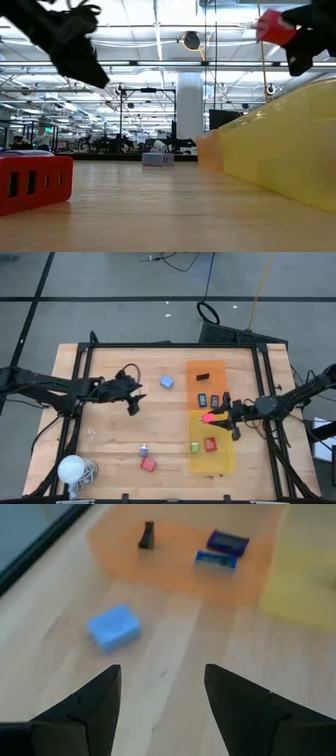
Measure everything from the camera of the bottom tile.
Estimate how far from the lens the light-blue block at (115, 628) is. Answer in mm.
282mm
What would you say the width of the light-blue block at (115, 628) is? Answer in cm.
6.1cm
